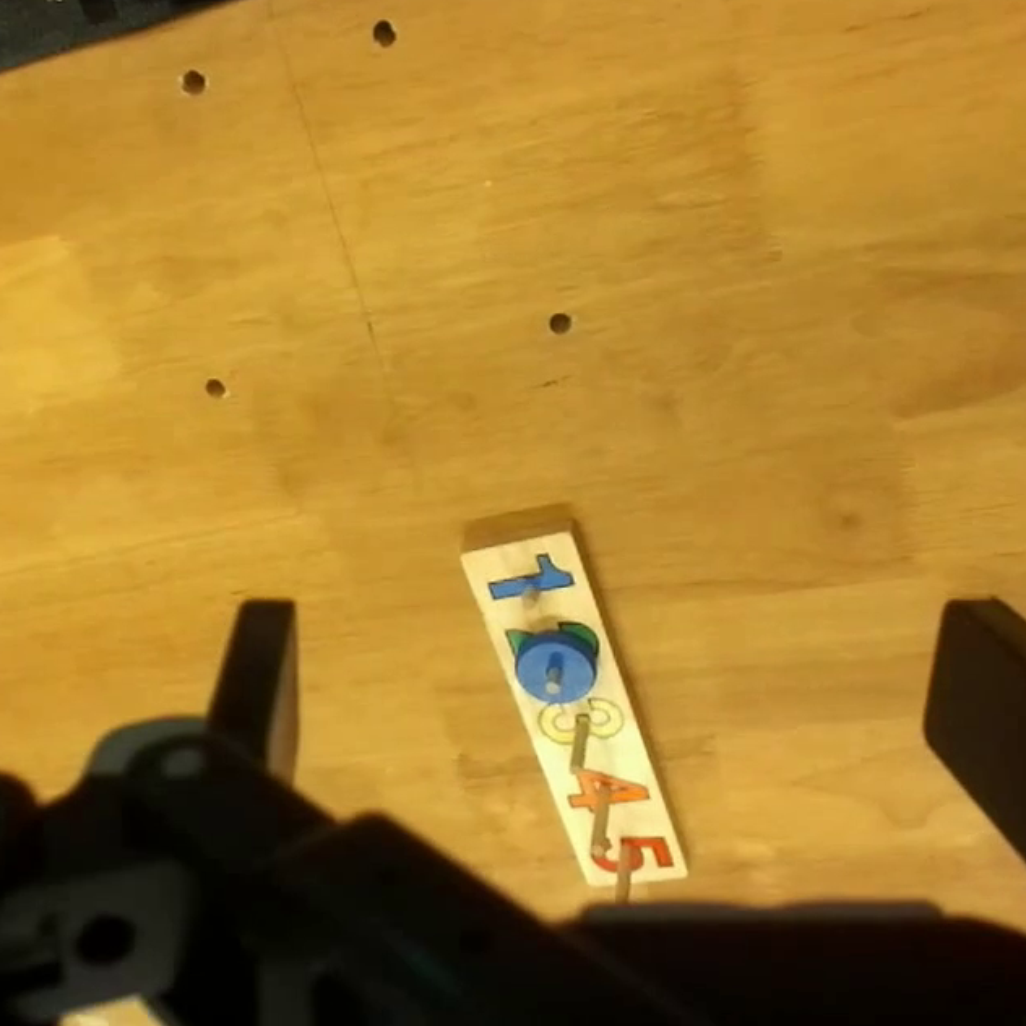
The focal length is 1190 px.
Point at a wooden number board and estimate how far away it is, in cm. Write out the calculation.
Pixel: (526, 575)
Edges: (524, 731), (630, 693)
Span in pixels = sqrt((630 - 524)**2 + (731 - 693)**2) = 113 px
True span ~ 5.6 cm
Depth = focal length * true span / span in pixels = 1190 * 5.6 / 113 = 59.0 cm
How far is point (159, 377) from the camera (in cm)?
54.1
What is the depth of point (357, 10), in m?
0.441
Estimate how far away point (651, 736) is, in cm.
58.1
